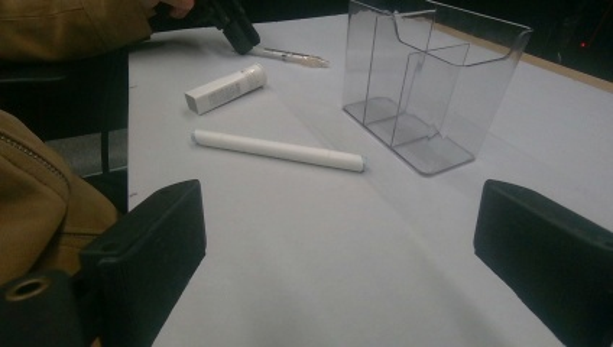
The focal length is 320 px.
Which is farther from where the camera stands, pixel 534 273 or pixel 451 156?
pixel 451 156

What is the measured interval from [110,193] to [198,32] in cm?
31.0

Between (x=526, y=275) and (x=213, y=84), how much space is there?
304 millimetres

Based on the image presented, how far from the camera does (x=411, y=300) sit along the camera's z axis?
0.163 m

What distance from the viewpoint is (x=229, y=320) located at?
15.4cm

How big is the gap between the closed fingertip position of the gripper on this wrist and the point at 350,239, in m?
0.090

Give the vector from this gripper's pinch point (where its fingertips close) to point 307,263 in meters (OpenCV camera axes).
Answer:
(-0.008, 0.045, 0.067)

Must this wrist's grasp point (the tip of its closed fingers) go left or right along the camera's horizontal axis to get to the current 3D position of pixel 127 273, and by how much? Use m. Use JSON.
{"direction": "left", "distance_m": 0.041}

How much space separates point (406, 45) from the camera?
8.42 inches

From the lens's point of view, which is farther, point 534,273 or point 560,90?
point 560,90

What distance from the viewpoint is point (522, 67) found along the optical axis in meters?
0.422

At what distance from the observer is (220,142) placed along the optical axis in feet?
0.850

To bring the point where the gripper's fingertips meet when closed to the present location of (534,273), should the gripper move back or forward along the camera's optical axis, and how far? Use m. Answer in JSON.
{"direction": "back", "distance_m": 0.037}

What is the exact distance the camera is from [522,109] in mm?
329

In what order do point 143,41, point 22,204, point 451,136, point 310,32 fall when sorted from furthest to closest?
point 310,32
point 143,41
point 451,136
point 22,204

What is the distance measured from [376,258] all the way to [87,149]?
5.155 feet

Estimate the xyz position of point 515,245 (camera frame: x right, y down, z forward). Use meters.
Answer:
(0.054, 0.018, 0.080)

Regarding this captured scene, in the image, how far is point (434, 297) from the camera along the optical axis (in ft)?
0.540

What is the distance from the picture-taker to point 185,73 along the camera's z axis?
38.8 cm

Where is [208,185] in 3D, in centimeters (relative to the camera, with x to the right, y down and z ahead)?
(-7.1, 0.9, 23.0)

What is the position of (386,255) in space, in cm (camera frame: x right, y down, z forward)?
(4.7, 4.8, 18.5)

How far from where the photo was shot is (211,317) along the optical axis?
15.5 centimetres

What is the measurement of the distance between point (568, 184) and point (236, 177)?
252mm

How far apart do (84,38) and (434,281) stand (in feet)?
1.487

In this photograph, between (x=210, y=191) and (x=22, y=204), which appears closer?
(x=22, y=204)

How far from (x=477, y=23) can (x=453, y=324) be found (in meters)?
0.205

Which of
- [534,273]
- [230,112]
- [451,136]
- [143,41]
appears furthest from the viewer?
[143,41]
